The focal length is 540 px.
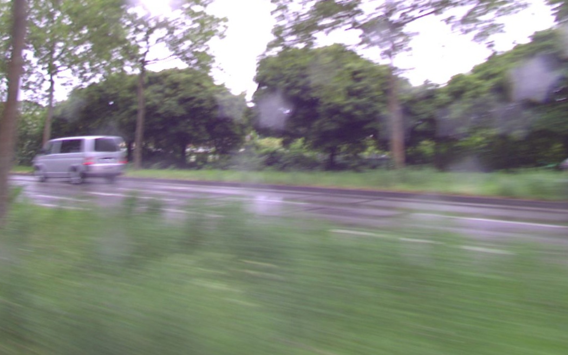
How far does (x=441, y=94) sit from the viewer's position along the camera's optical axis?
2533 centimetres

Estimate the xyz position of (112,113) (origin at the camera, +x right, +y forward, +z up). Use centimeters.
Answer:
(-1217, 3758, 440)

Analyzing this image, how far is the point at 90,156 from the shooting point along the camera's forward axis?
20.9m

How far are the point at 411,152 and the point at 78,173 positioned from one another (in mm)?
17509

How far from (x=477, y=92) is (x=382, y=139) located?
9.02m

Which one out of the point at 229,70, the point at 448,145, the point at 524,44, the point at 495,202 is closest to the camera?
the point at 495,202

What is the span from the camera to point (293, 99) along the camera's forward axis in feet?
90.5

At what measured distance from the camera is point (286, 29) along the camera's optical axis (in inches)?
690

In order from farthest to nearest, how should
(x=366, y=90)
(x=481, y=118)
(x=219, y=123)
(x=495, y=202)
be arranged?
(x=219, y=123), (x=366, y=90), (x=481, y=118), (x=495, y=202)

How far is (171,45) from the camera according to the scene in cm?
2300

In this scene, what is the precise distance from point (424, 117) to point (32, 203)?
20367mm

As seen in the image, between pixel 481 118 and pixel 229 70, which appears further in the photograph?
pixel 229 70

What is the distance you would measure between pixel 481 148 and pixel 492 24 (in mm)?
11530

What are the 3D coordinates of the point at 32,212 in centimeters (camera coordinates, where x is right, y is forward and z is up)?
(-416, 878, -57)

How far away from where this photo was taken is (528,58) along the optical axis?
21.9 m

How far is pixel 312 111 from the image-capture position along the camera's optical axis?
1085 inches

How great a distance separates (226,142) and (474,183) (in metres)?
27.0

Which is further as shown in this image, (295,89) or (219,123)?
(219,123)

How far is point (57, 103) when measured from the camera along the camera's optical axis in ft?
121

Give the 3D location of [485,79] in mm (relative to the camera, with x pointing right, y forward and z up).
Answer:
(8806, 23902, 4164)

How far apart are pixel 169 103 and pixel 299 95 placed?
939 cm

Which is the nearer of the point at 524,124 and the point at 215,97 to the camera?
the point at 524,124

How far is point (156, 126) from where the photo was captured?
33.3 m
